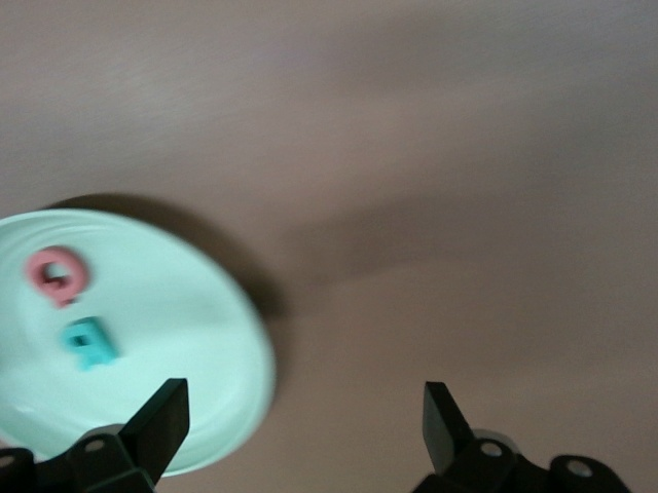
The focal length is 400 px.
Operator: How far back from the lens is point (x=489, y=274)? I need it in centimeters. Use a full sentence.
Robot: Seen from the camera, point (x=489, y=274) lies at a depth of 24.7 cm.
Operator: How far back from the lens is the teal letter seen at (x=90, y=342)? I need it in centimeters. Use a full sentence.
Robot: Seen from the camera, the teal letter seen at (x=90, y=342) lies at a depth of 25.2 cm.
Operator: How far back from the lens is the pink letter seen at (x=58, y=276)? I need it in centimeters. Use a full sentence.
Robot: Seen from the camera, the pink letter seen at (x=58, y=276) lies at a depth of 23.7 cm.
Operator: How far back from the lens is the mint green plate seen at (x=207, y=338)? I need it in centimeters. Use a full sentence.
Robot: Seen from the camera, the mint green plate seen at (x=207, y=338) lies at a depth of 25.7 cm.
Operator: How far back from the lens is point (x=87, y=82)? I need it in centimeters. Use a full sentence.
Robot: Seen from the camera, point (x=87, y=82) lies at a depth of 20.2 cm.
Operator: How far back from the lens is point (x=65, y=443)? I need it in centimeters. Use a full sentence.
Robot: Seen from the camera, point (x=65, y=443) lies at a depth of 27.6 cm.
